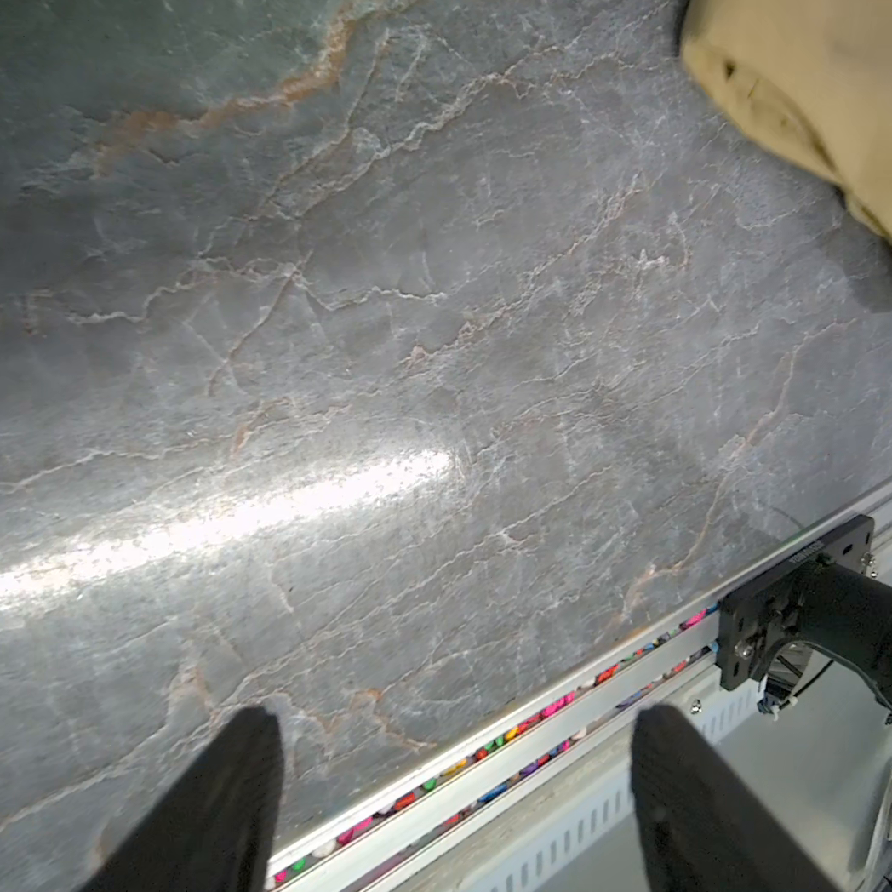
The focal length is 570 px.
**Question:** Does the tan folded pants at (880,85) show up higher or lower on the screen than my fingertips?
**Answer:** Higher.

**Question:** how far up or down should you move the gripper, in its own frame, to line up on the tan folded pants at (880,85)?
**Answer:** Up: 9.5 centimetres.

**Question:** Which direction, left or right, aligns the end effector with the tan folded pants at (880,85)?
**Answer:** Right.

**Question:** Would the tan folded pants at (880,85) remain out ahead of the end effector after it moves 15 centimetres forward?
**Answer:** Yes.

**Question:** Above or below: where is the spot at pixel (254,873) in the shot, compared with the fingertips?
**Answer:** Below.

